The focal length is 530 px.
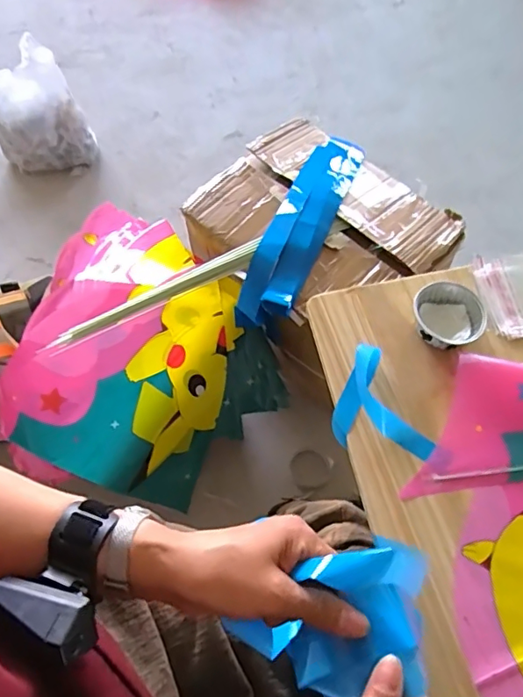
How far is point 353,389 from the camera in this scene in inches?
24.22

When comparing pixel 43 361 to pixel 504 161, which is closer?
pixel 43 361

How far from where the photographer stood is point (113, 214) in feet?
3.61

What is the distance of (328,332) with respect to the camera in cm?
65.2

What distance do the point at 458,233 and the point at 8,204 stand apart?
3.866 ft

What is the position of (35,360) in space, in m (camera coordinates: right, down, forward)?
(-0.383, 0.020, 0.905)

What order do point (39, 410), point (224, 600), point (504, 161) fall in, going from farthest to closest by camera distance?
point (504, 161) → point (39, 410) → point (224, 600)

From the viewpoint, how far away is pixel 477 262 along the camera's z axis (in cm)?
70.9

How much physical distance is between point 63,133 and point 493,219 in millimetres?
1175

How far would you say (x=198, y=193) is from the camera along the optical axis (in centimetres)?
100.9

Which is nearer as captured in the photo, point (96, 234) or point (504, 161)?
point (96, 234)

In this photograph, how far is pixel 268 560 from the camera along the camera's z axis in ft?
1.13

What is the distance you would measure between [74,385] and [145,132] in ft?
3.18

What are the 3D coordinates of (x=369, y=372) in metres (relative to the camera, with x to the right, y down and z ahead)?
(0.125, 0.028, 0.617)

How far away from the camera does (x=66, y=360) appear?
3.000ft

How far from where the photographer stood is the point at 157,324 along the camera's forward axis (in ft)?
3.14

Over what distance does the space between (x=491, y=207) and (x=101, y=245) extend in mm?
1057

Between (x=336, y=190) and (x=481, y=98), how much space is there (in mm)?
941

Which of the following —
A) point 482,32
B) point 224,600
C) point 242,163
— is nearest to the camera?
point 224,600

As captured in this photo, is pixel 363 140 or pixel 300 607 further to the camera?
pixel 363 140

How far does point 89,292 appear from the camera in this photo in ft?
3.30

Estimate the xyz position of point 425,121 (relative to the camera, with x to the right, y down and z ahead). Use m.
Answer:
(0.495, -0.687, 1.615)

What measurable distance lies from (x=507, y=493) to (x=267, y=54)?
1685 mm
